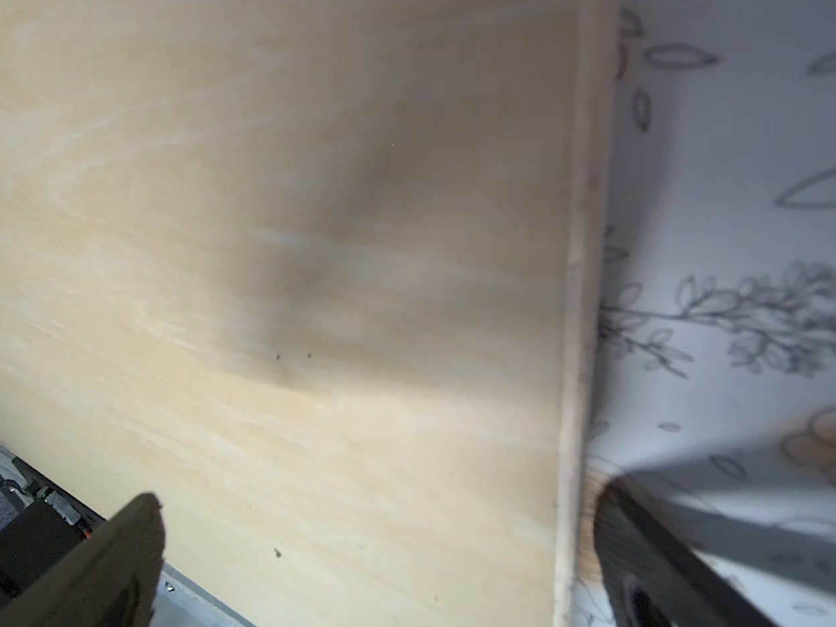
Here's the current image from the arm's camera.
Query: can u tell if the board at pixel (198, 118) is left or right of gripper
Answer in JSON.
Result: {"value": "left"}
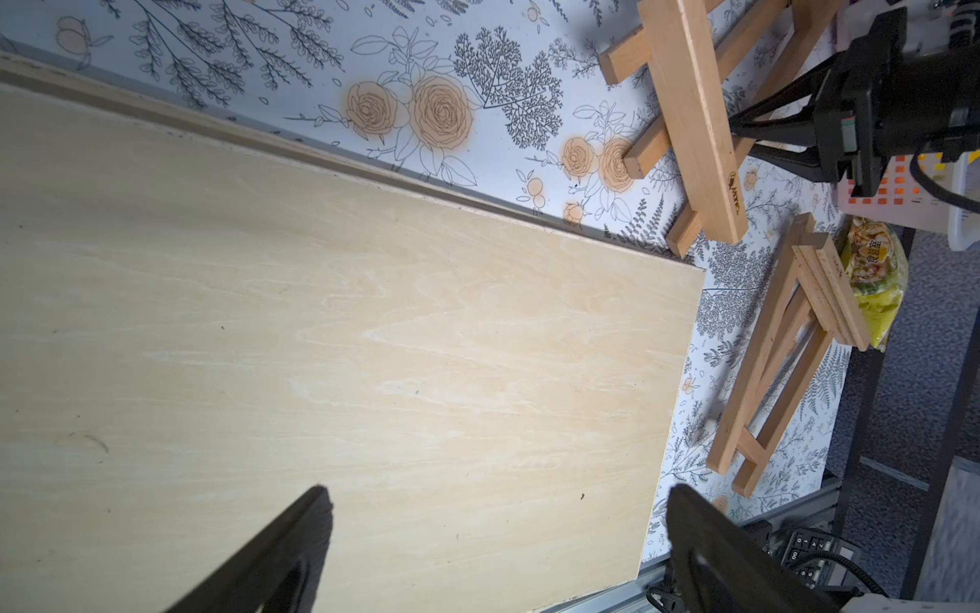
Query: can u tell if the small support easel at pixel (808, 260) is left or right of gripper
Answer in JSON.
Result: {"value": "right"}
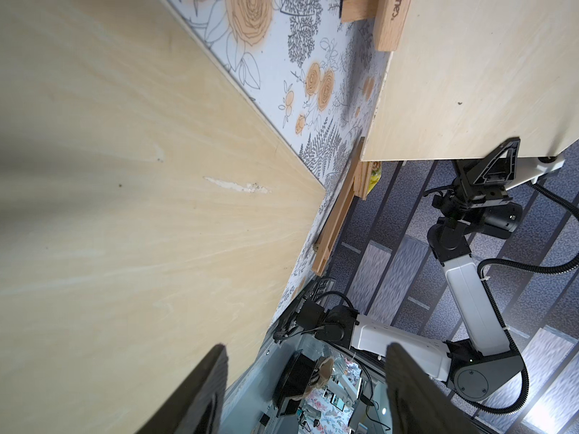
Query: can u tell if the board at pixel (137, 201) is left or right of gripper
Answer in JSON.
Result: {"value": "left"}
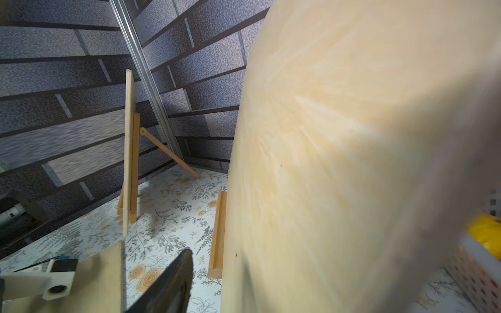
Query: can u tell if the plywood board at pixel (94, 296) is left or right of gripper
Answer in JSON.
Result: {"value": "left"}
